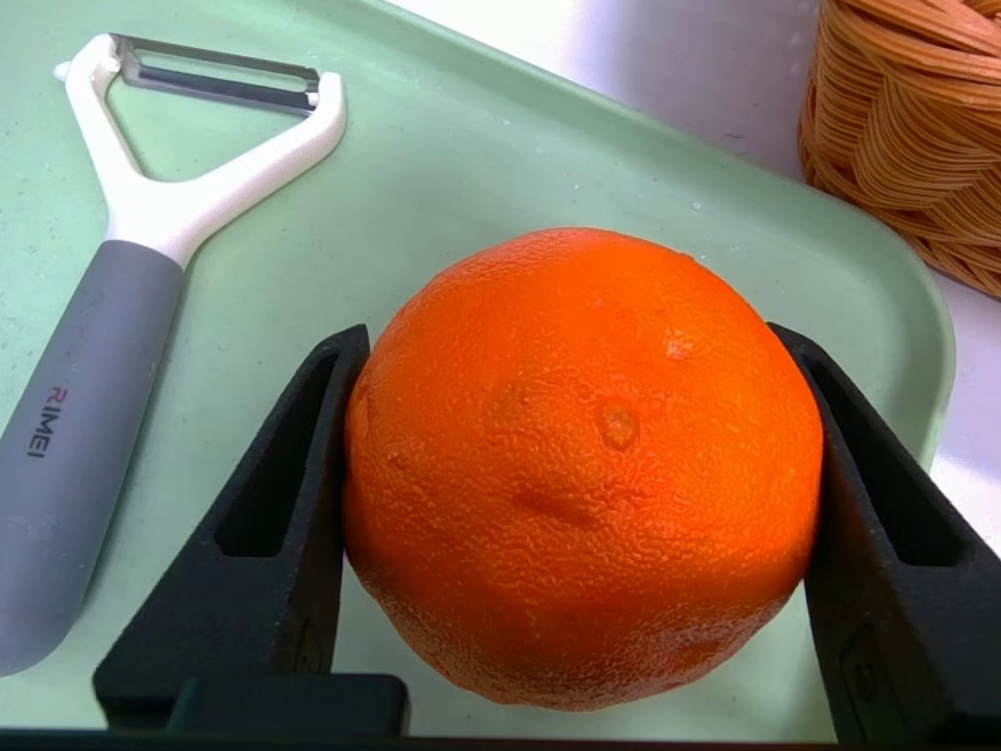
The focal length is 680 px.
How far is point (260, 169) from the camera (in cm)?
15.4
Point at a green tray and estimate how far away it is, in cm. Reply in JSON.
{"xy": [484, 154], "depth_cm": 17.0}
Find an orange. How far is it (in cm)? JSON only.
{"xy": [582, 488], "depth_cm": 7.4}
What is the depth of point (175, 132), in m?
0.17
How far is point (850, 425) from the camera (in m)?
0.10
